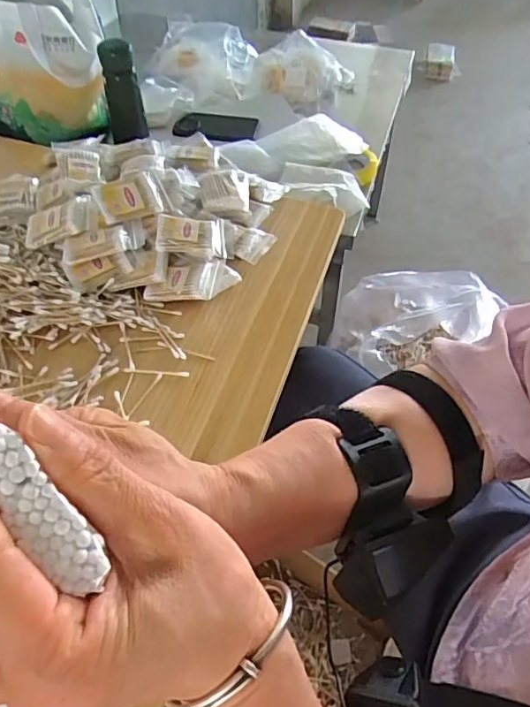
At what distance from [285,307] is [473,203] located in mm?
1204

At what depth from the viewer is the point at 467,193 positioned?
66.29 inches

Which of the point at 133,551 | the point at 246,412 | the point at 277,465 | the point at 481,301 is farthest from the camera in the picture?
the point at 481,301

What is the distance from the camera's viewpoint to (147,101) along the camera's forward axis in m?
1.023

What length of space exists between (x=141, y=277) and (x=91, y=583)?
1.762 ft

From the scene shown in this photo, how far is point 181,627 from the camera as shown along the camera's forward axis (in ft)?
0.556

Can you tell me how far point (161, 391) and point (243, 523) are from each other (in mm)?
373

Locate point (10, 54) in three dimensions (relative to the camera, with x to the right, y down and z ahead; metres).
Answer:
(-0.397, -0.466, 0.861)

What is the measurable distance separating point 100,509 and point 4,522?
2.7cm

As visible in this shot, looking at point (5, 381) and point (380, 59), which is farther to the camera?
point (380, 59)

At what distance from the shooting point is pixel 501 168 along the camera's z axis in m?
1.751

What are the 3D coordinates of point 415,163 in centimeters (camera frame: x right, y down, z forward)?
(48.9, -61.5, 176.8)

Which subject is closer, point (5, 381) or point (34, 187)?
point (5, 381)

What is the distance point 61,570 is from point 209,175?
2.256 ft

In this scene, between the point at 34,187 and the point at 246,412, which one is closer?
the point at 246,412

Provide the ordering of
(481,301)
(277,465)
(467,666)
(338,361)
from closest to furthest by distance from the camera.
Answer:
1. (277,465)
2. (467,666)
3. (338,361)
4. (481,301)

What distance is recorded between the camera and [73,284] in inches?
25.89

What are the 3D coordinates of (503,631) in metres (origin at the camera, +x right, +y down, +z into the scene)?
(0.155, 0.181, 0.353)

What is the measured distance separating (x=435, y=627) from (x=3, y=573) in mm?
380

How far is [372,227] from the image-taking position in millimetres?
1544

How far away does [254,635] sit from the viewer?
0.193 m

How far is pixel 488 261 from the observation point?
148.1 centimetres

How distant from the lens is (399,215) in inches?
62.52
